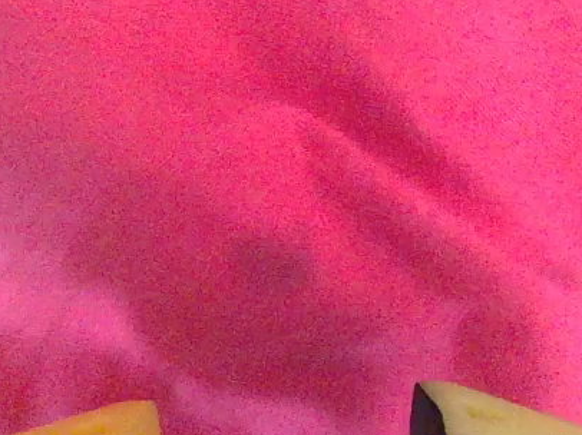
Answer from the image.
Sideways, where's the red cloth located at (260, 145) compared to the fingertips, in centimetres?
Left by 0.5cm
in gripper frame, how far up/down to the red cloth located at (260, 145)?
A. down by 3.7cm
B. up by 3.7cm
B. up by 3.7cm
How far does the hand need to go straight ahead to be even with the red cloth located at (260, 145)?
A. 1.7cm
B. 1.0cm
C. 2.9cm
C. 2.9cm
